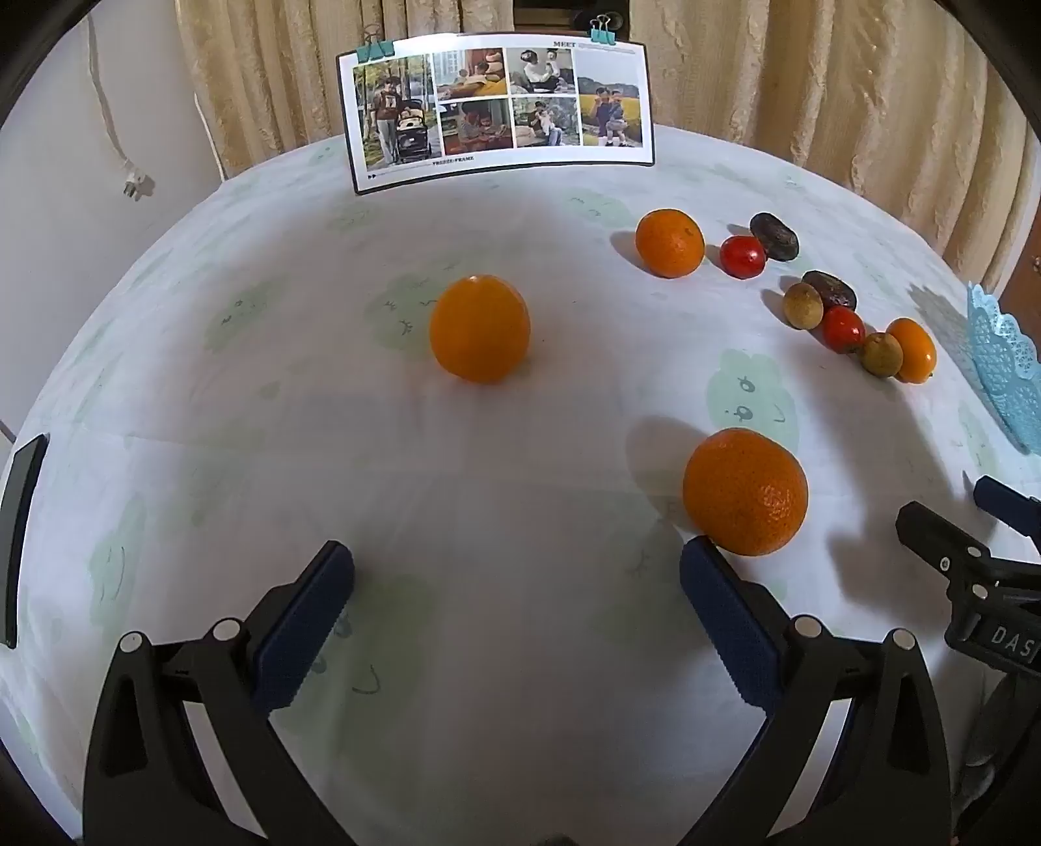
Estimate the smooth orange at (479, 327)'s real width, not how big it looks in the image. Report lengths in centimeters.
My estimate is 3.6 cm.
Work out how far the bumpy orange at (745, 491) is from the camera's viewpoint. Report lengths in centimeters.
Approximately 9.2 cm.
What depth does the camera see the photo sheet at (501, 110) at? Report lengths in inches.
About 10.7 in.
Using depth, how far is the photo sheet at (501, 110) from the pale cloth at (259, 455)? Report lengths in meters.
Looks like 0.336 m.
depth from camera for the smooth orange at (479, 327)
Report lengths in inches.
About 5.2 in.
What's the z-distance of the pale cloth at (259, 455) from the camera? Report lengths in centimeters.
I'd estimate 13.5 cm.
